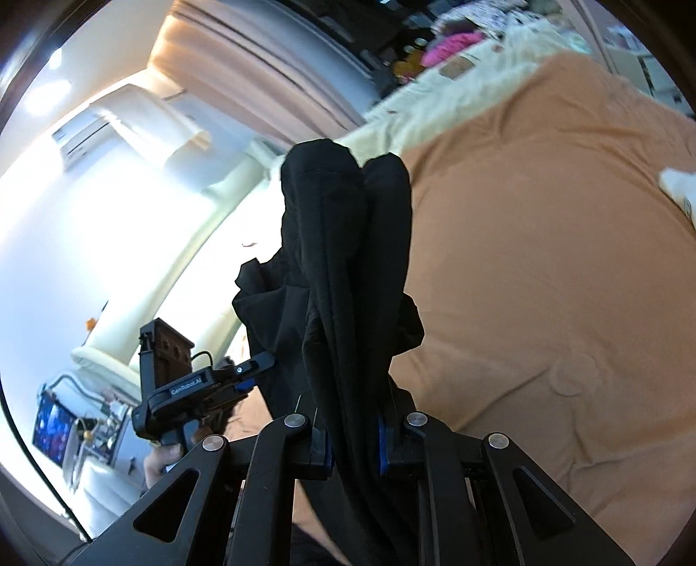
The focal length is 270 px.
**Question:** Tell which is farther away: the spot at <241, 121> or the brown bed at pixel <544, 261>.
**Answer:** the spot at <241, 121>

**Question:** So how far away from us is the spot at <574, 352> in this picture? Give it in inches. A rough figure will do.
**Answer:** approx. 9 inches

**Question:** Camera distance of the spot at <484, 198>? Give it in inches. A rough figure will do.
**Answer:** approx. 20 inches

